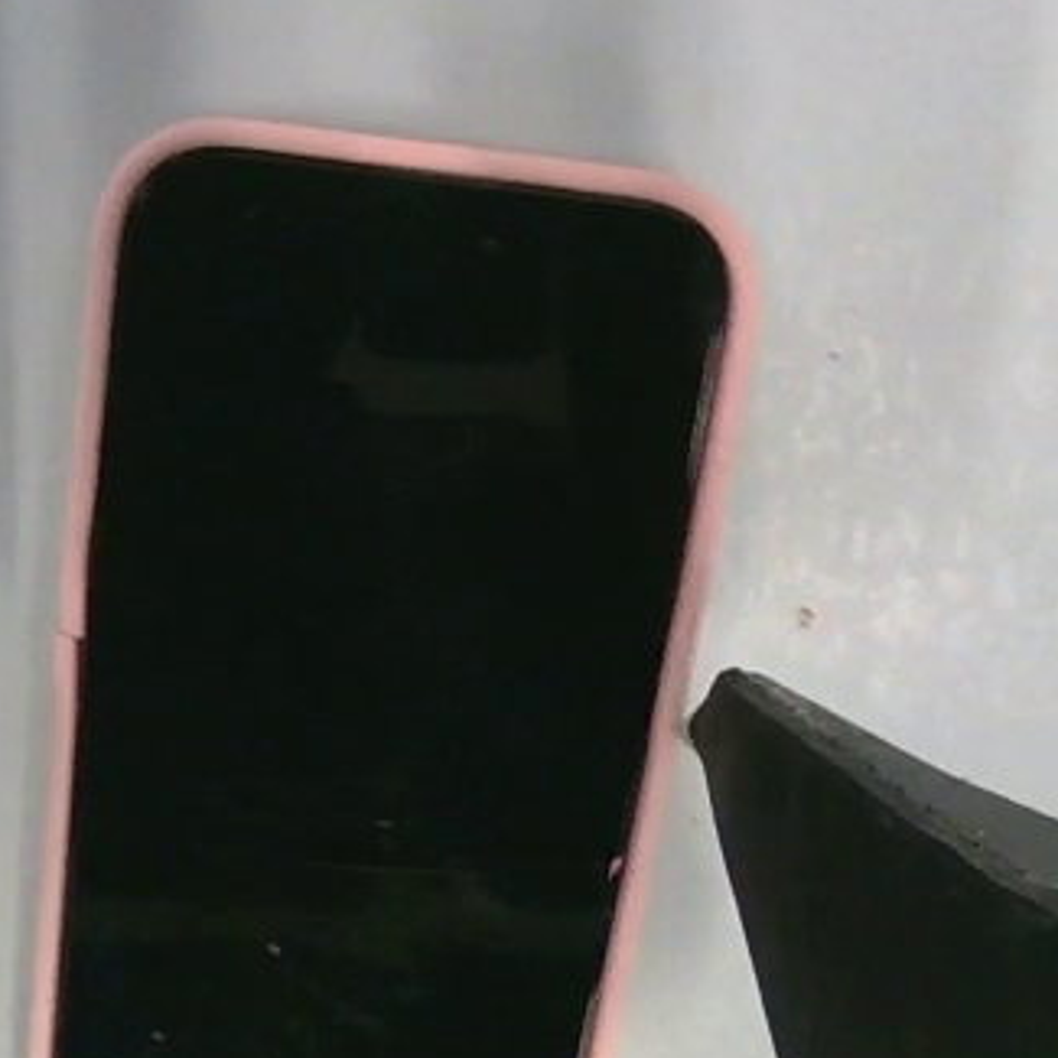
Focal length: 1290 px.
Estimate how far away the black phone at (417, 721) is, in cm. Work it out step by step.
Real span ≈ 8.1 cm
Endpoints: (55, 674), (668, 754)
Span in pixels = √((668 − 55)² + (754 − 674)²) = 618 px
Depth = focal length × real span / span in pixels = 1290 × 8.1 / 618 = 16.9 cm
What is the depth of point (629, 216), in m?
0.15
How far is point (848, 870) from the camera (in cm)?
11.0
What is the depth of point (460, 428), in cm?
15.6
